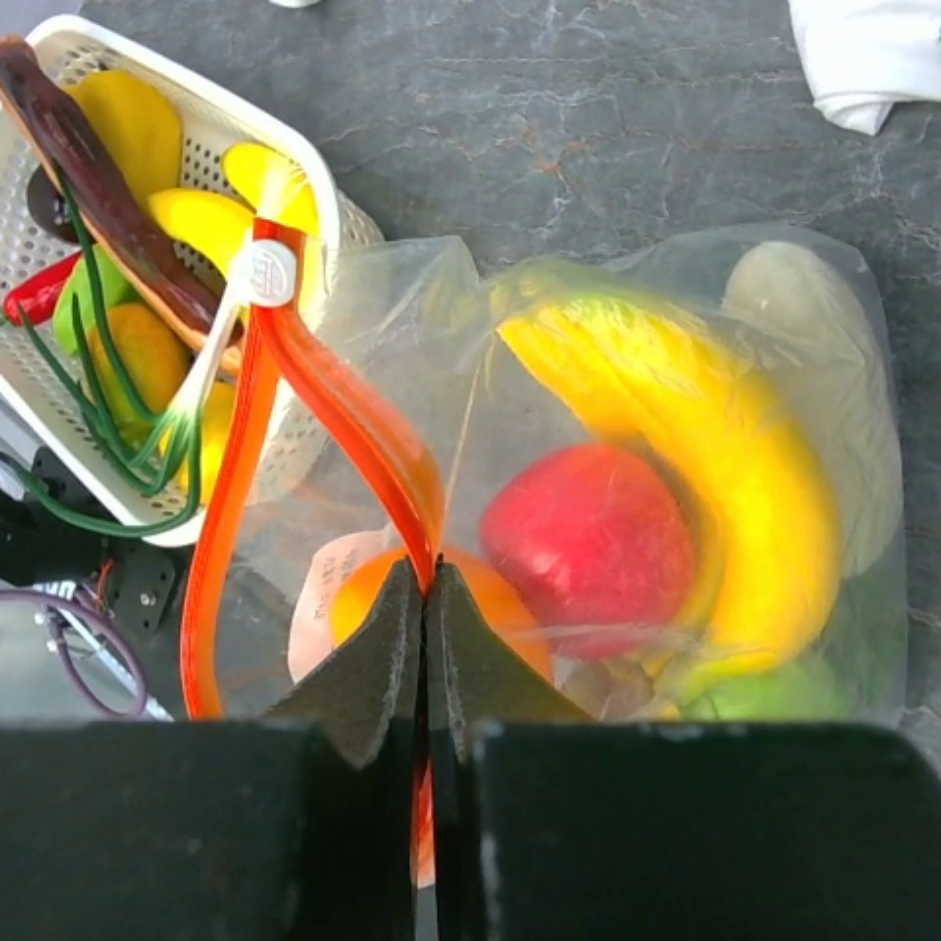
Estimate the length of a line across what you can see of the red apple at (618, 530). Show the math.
Real span ~ 6.2 cm
Edges: (525, 600), (671, 492)
Span in the image = sqrt((671 - 525)**2 + (600 - 492)**2) = 182 px
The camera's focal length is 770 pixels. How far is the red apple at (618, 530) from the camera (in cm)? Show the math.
Distance from the camera = focal length * real span / span in the image = 770 * 6.2 / 182 = 26.2 cm
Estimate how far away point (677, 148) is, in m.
0.36
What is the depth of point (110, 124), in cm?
48.9
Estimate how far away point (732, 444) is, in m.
0.24
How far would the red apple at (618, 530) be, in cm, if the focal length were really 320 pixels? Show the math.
Distance from the camera = focal length * real span / span in the image = 320 * 6.2 / 182 = 10.9 cm
